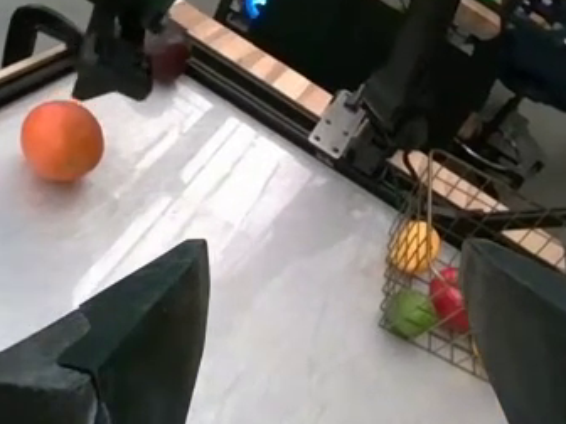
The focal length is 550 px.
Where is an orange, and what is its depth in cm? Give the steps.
Location: (61, 127)
Edges: (21, 142), (103, 142)
Apparent span = 103 - 21 = 82 px
Actual span: about 7.1 cm
Distance = focal length * actual span / apparent span = 550 * 7.1 / 82 = 47.6 cm
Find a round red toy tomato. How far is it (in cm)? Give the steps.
Location: (445, 295)
Edges: (440, 271), (454, 328)
Apparent span = sqrt((454 - 440)^2 + (328 - 271)^2) = 59 px
Actual span: about 6.3 cm
Distance = focal length * actual span / apparent span = 550 * 6.3 / 59 = 58.7 cm
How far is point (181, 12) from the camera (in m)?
0.865
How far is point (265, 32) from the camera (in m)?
2.000
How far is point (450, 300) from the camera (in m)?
0.573
